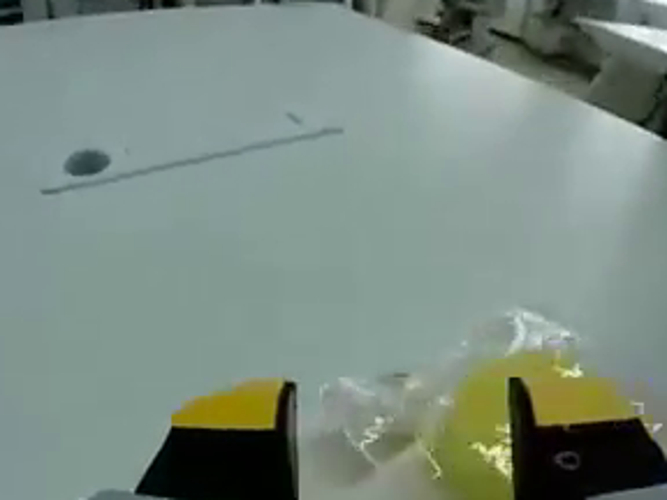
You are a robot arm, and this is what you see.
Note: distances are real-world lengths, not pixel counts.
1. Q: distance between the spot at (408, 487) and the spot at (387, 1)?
3620 mm
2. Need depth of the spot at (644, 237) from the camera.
369 mm
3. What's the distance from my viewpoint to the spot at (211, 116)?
466 mm
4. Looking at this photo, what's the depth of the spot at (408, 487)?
194 mm
